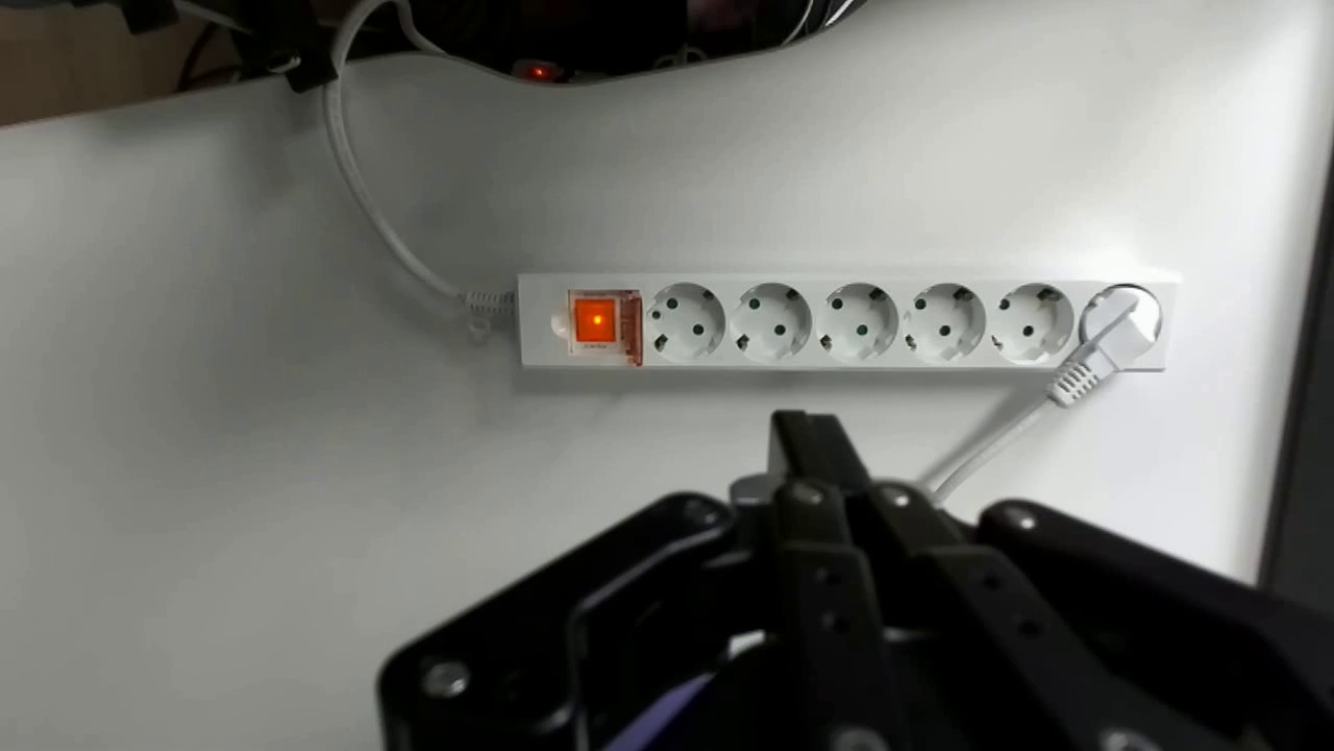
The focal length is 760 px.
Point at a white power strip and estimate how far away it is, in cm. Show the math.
Position in the image: (734, 321)
Endpoints: (518, 320), (1171, 320)
Size in the image = 1171 − 518 = 653 px
Real size ≈ 32.4 cm
Distance = focal length × real size ÷ size in the image = 760 × 32.4 ÷ 653 = 37.7 cm
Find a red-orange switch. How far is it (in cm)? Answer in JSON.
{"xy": [595, 311], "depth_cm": 39.2}
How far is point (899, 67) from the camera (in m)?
0.388
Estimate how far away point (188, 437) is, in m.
0.443
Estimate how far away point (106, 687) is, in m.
0.487
